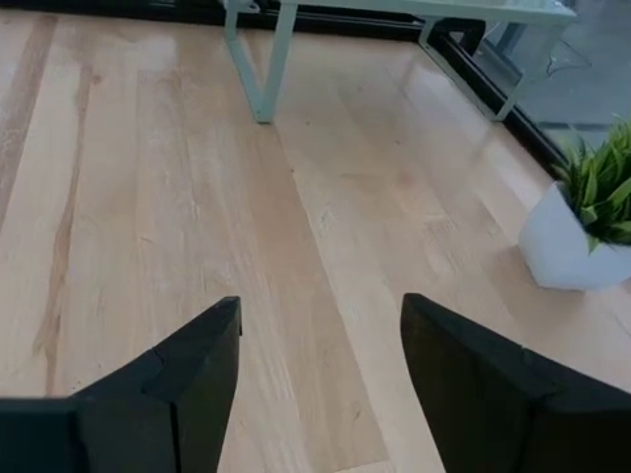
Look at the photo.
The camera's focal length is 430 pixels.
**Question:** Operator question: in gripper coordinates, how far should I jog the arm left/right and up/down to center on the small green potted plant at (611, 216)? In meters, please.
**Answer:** 0.216 right and 0.029 down

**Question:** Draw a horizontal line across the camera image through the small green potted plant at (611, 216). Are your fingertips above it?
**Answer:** no

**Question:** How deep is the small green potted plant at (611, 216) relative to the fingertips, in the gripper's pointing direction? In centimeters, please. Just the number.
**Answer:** 17.6

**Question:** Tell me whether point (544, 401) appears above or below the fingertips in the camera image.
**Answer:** below

